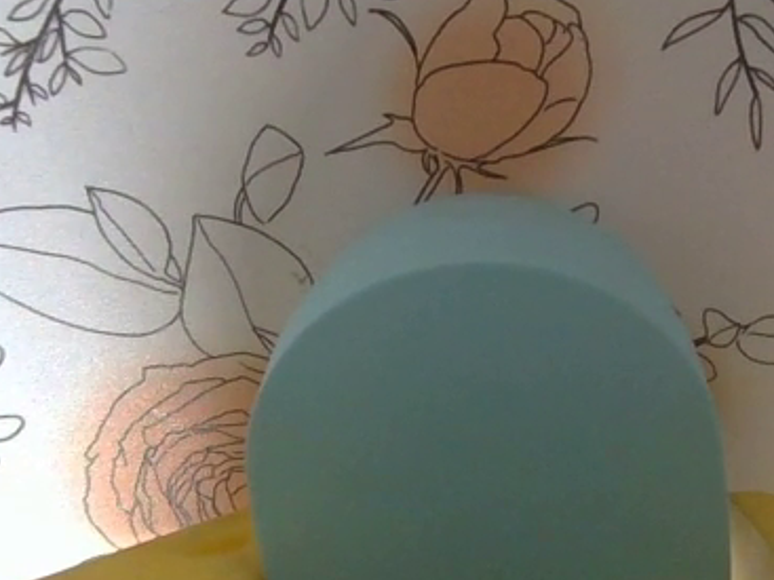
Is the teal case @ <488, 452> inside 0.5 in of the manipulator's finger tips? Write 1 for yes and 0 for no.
0
